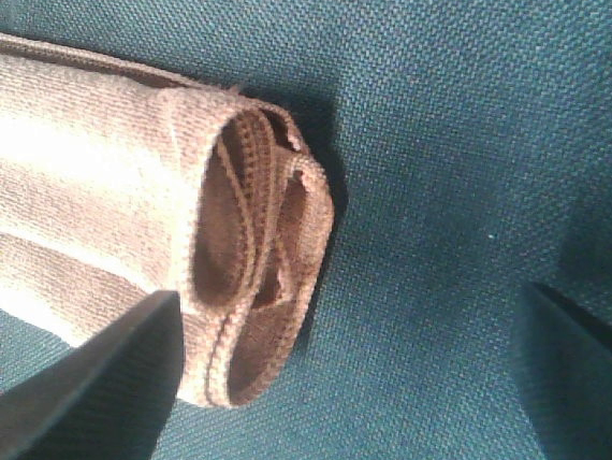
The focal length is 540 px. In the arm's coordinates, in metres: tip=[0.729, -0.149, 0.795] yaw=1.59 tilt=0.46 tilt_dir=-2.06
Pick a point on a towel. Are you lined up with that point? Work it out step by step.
Towel: at (148, 178)
Going straight down, the gripper lands at: (396, 274)
Error right in the picture ≈ -0.051 m
Error up in the picture ≈ 0.031 m
Picture right, in the arm's axes = (cos(yaw), sin(yaw)) = (cos(1.59), sin(1.59)) = (-0.019, 1.000)
Picture up, in the arm's axes = (-sin(yaw), cos(yaw)) = (-1.000, -0.019)
Move = error right * picture right + error up * picture up = -0.051 * (-0.019, 1.000) + 0.031 * (-1.000, -0.019) = (-0.030, -0.052) m
New position = tip + move = (0.729, -0.149) + (-0.030, -0.052) = (0.699, -0.201) m
Length of the move = sqrt((-0.030)^2 + (-0.052)^2) = 0.060 m
Lined up (within 0.02 m)? 0.060 >= 0.02, so no
